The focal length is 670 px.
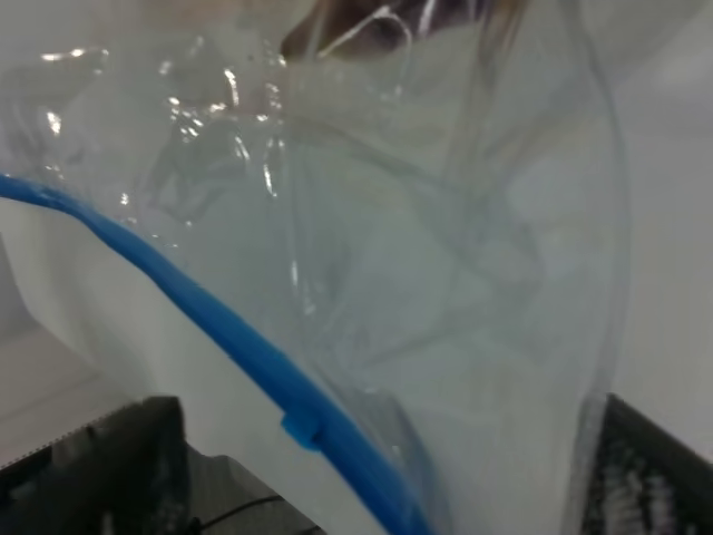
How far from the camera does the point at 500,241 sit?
0.721 feet

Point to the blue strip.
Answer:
(224,323)

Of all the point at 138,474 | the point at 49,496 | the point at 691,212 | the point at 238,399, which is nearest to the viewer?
the point at 49,496

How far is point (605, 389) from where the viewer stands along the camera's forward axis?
211mm

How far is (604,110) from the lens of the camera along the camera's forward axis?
0.181m

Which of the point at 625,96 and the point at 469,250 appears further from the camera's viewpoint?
the point at 469,250

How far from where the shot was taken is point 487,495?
0.268 m

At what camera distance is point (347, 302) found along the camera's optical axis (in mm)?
292

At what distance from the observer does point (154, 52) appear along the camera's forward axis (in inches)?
13.38

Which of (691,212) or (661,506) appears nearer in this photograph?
(661,506)

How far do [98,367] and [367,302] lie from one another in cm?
38.6

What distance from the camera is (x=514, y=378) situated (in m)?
0.237

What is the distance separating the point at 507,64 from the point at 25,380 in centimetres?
126.4

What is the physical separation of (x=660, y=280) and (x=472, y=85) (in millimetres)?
79

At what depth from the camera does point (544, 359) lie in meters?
0.224

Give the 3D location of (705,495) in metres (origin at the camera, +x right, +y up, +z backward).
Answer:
(0.047, -0.030, -0.090)

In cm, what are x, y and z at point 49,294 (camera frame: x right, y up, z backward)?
(-27.9, -2.1, -62.1)

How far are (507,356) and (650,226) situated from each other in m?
0.072
